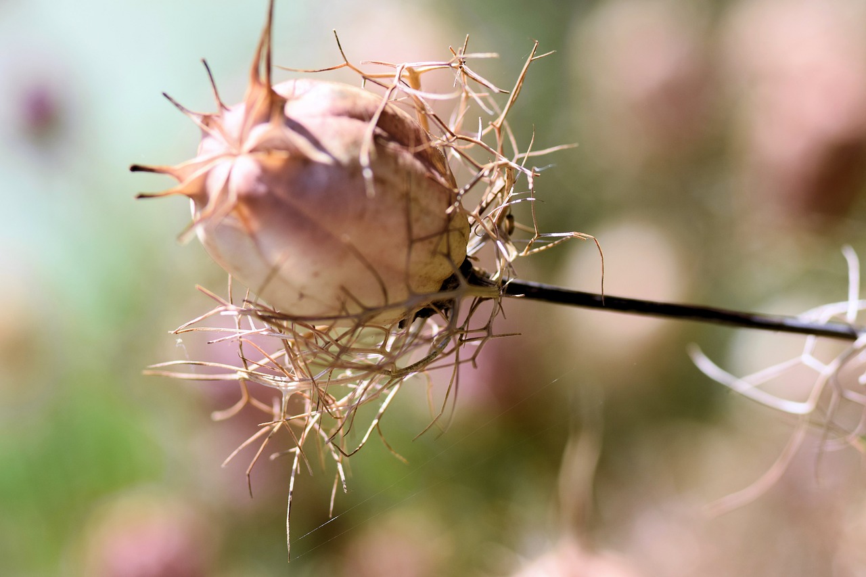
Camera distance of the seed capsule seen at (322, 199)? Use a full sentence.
The camera sees the seed capsule seen at (322, 199) at a depth of 7.6 cm.

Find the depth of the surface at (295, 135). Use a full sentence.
The camera's distance to the surface at (295, 135) comes out to 7.6 cm.

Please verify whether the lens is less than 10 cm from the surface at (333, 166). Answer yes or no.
yes

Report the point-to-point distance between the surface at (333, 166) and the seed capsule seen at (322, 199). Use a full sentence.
distance from the surface at (333, 166) to the seed capsule seen at (322, 199) is roughly 0.3 cm

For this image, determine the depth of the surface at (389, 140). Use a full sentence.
The range from the camera to the surface at (389, 140) is 8.1 cm.

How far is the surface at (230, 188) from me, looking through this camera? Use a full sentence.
From the lens, the surface at (230, 188) is about 7.5 cm away.

